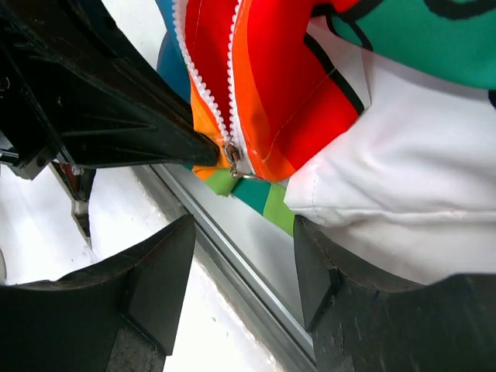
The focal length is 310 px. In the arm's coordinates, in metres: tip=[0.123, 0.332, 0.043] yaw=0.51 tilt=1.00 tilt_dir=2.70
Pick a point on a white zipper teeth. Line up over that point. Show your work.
White zipper teeth: pixel (207, 94)
Where the gripper would land: (275, 214)
Offset right in the picture: about -0.016 m
Offset up in the picture: about 0.062 m
Picture right, in the arm's axes = (cos(yaw), sin(yaw)) = (cos(0.51), sin(0.51)) = (0.873, 0.488)
Picture up, in the arm's axes = (-sin(yaw), cos(yaw)) = (-0.488, 0.873)
Move = offset right * picture right + offset up * picture up = -0.016 * (0.873, 0.488) + 0.062 * (-0.488, 0.873) = (-0.044, 0.046) m
Goal = tip + move = (0.123, 0.332) + (-0.044, 0.046) = (0.079, 0.378) m
Distance to move = sqrt((-0.044)^2 + 0.046^2) = 0.064 m
Lined up before moving (within 0.02 m)? 0.064 >= 0.02, so no
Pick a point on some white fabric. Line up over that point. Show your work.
White fabric: pixel (401, 187)
Where the gripper would land: (275, 214)
Offset right in the picture: about 0.071 m
Offset up in the picture: about 0.022 m
Picture right, in the arm's axes = (cos(yaw), sin(yaw)) = (cos(0.51), sin(0.51)) = (0.873, 0.488)
Picture up, in the arm's axes = (-sin(yaw), cos(yaw)) = (-0.488, 0.873)
Move = offset right * picture right + offset up * picture up = 0.071 * (0.873, 0.488) + 0.022 * (-0.488, 0.873) = (0.051, 0.054) m
Goal = tip + move = (0.123, 0.332) + (0.051, 0.054) = (0.174, 0.386) m
Distance to move = sqrt(0.051^2 + 0.054^2) = 0.074 m
Lined up before moving (within 0.02 m)? 0.074 >= 0.02, so no
